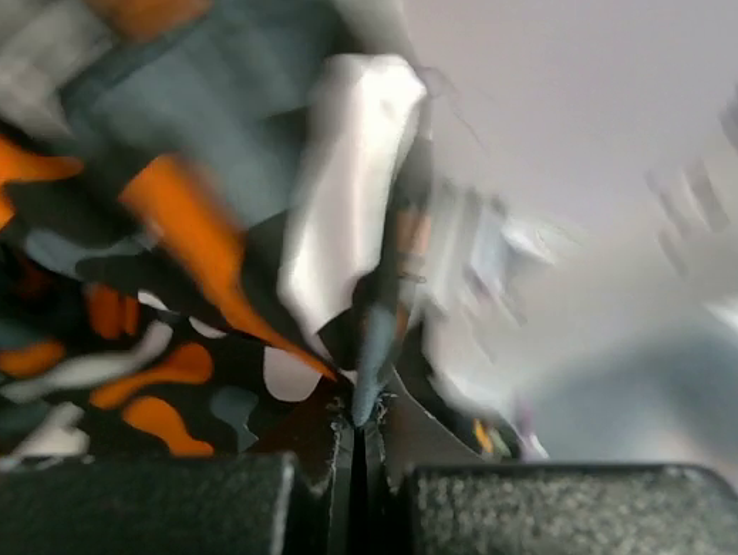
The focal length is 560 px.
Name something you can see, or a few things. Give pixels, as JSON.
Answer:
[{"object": "blotched fabric", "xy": [94, 295]}]

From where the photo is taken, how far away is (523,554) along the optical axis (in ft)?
0.095

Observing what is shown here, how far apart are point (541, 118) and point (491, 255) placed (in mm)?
146

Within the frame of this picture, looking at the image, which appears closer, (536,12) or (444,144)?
(536,12)

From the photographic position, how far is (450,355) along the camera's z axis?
33.9 cm

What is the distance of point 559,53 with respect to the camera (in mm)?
501

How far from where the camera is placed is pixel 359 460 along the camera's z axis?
0.261ft

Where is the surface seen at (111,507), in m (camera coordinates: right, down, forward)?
(-0.015, 0.013, 0.031)

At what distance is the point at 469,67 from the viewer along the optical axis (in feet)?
1.762

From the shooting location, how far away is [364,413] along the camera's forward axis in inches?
3.76

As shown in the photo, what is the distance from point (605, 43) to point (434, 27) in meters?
0.152

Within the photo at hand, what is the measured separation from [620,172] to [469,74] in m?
0.188

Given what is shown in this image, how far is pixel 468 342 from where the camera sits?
34.2 cm

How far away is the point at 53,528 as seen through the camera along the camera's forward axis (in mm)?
30

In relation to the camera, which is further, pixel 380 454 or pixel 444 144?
pixel 444 144

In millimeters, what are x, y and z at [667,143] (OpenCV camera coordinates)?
(288, -130, 533)

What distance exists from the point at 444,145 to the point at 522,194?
0.106 m

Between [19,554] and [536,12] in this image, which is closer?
[19,554]
